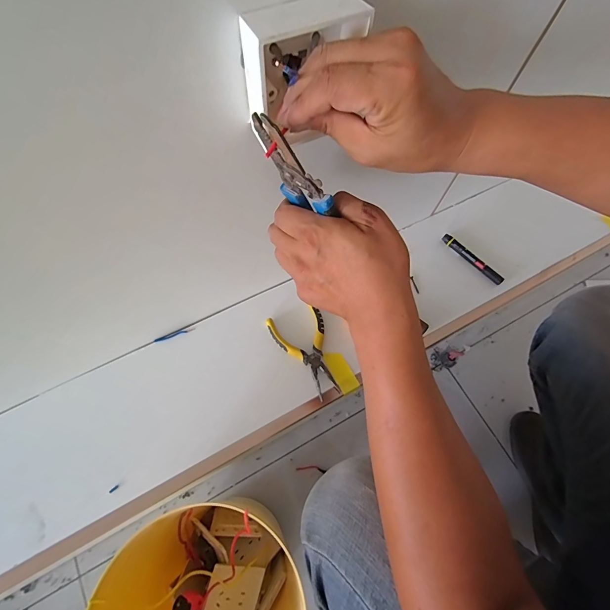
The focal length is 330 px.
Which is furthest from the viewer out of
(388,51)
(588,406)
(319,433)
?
(319,433)

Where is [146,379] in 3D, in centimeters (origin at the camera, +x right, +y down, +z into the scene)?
(-25.2, 11.8, 52.9)

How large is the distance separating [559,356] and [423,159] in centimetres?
34.1

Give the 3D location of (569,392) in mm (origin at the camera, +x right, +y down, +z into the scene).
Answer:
(327, 108, 412)

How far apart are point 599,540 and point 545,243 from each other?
469mm

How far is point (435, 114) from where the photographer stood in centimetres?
22.3

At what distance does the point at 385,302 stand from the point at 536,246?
0.538 m

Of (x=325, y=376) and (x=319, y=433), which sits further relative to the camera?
(x=319, y=433)

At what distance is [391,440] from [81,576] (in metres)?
0.706

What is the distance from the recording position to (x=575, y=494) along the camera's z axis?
1.358ft

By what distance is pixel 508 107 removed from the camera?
246mm

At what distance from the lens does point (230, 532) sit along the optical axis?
55.9 cm

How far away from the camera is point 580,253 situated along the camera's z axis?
624mm

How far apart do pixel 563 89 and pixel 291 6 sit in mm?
1116

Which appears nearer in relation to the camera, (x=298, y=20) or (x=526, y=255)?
(x=298, y=20)

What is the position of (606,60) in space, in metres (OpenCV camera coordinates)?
(0.791, -0.642, 0.874)

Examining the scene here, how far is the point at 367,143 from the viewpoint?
0.779 ft

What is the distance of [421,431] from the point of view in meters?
0.243

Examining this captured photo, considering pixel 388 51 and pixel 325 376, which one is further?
pixel 325 376

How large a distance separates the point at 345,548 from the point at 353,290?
0.724ft

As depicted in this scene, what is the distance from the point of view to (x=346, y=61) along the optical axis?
206 mm

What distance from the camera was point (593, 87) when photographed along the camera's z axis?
93.2cm

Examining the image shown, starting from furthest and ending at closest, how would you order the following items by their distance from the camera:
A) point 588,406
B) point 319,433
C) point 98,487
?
point 319,433 > point 98,487 > point 588,406
